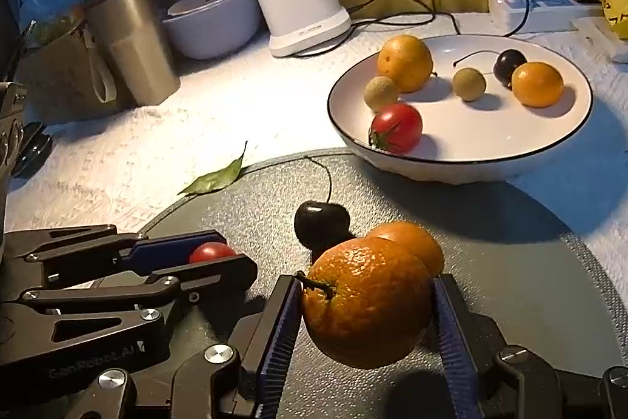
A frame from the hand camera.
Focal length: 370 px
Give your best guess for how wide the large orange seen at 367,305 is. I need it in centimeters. Something like 3.9 centimeters.
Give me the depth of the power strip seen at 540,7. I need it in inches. The camera is 13.0 inches from the power strip seen at 540,7.
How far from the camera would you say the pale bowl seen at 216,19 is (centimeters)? 39.5 centimeters or so.
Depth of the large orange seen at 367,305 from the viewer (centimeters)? About 10.4 centimeters from the camera.
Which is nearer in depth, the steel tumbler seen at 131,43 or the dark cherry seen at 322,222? The dark cherry, by the look of it.
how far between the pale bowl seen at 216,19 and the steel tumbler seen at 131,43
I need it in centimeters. The distance is about 10.9 centimeters.
